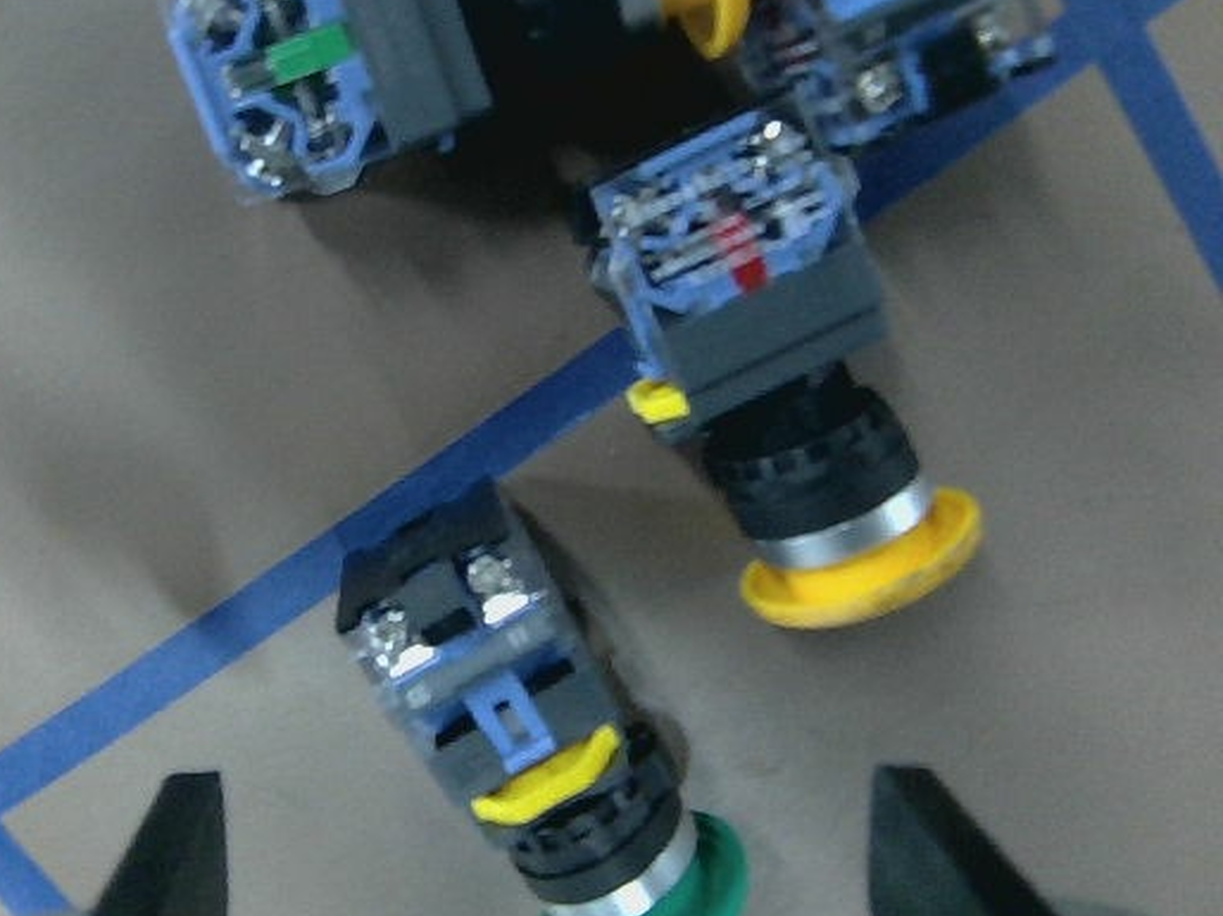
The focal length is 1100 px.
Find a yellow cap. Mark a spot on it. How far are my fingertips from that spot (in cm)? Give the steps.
Where the fingertips would meet: pixel (552, 787), depth ≈ 16.0 cm
Yellow cap: pixel (876, 584), depth ≈ 16.3 cm
Ahead = object depth − fingertip depth = 16.3 − 16.0 = 0.3 cm
Right of the fingertips ≈ 4.8 cm
Down from the fingertips ≈ -2.9 cm
Straight-line distance = √(ahead² + right² + down²) = √(0.3² + 4.8² + (-2.9)²) = 5.6 cm
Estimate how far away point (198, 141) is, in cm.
17.7
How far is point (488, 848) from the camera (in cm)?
20.5
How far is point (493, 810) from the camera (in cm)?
16.4
